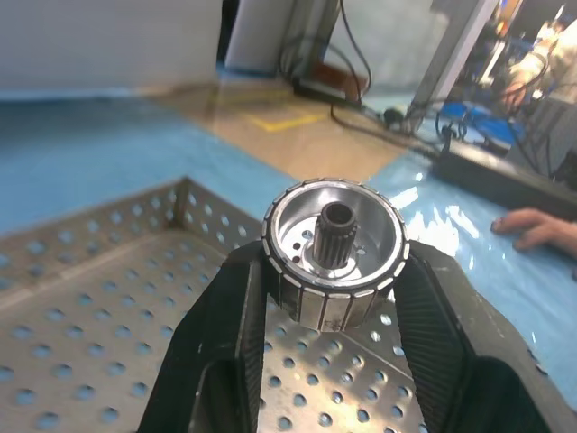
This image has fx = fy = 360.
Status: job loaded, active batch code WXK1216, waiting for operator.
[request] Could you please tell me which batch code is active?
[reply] WXK1216
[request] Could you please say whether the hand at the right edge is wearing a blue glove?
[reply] No, it's bare.
[request] Could you tell me whether the metal roller at (334, 248) would fit into a gap 8.3 cm wide?
[reply] Yes.
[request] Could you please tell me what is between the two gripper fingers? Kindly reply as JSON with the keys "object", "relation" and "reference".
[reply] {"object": "round silver part with a dark ridged centre", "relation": "between", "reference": "two gripper fingers"}
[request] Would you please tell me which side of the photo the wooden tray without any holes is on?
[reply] The tray is metal and full of holes; it's at the lower left and centre.
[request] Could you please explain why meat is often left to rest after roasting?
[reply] Resting helps the meat keep more of its juices when it is sliced.
